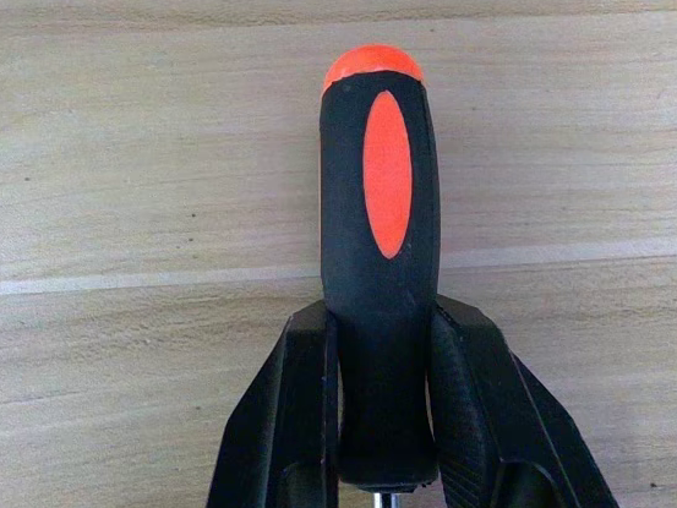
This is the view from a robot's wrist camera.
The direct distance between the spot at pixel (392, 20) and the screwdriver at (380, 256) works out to 7.7 cm.
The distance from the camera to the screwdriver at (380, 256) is 8.8 cm.
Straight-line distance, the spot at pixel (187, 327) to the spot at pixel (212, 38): 7.6 cm.
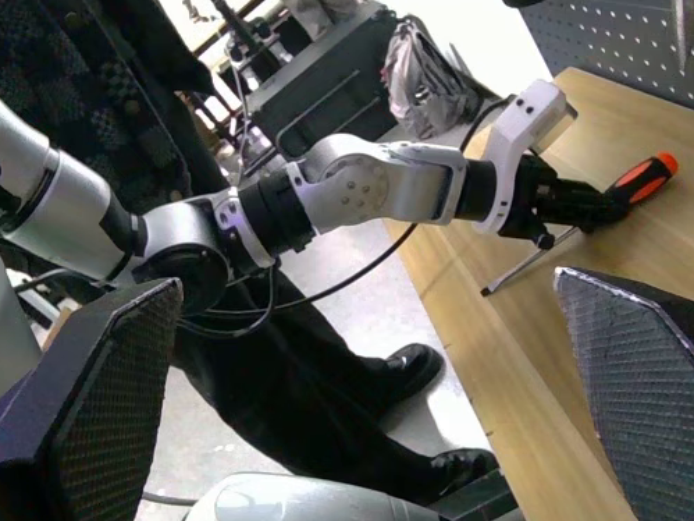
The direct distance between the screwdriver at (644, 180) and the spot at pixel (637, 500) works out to 42.4 cm.
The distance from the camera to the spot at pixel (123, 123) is 64.3 cm.
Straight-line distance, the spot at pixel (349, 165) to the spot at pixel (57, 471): 34.2 cm.
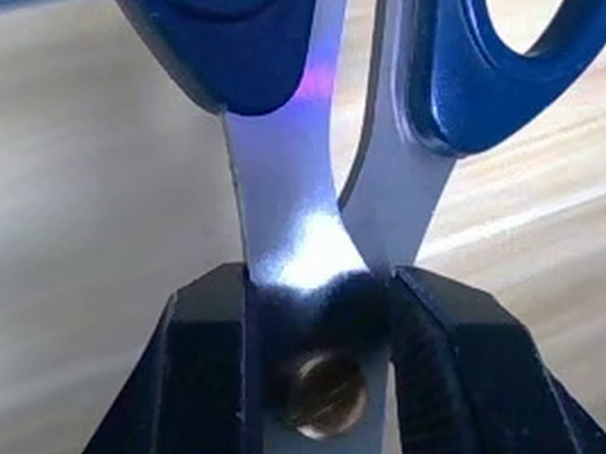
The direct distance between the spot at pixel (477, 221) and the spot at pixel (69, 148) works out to 10.3 cm.
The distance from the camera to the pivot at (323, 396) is 10.2 cm.
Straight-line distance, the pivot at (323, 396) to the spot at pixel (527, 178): 15.1 cm.
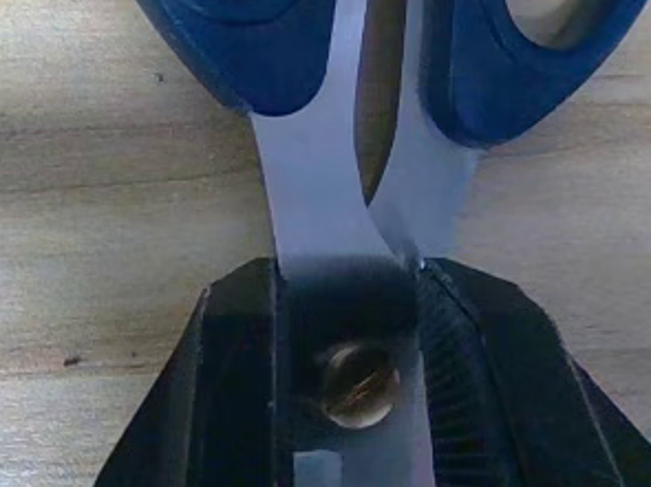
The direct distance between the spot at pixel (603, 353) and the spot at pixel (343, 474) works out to 4.0 cm.
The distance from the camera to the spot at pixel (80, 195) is 10.2 cm.
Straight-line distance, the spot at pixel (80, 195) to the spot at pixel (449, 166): 4.4 cm.
